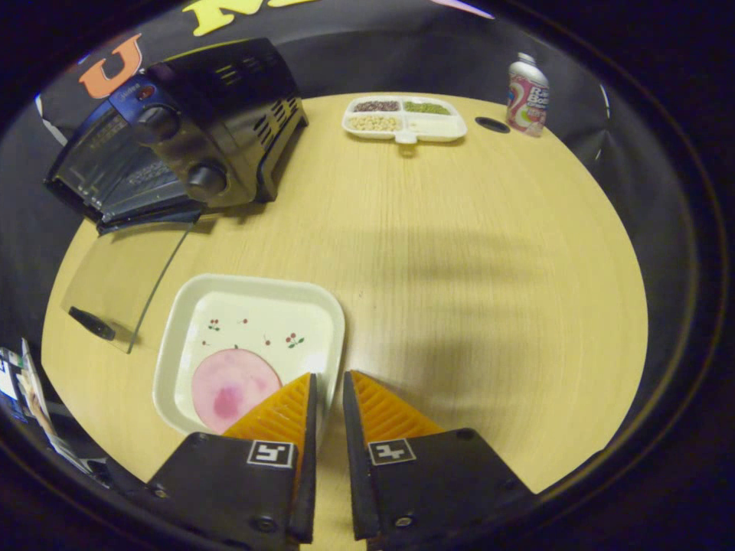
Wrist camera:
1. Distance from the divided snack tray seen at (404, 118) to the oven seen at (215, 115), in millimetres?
My estimate is 228 millimetres.
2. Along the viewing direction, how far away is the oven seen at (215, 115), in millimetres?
Around 112 millimetres.
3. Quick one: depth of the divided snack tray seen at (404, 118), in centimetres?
Its depth is about 24.8 centimetres.
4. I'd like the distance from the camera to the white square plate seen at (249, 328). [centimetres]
The depth is 15.7 centimetres.
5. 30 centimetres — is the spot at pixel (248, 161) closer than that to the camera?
yes
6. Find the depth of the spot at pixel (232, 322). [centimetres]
I'd estimate 16.0 centimetres.
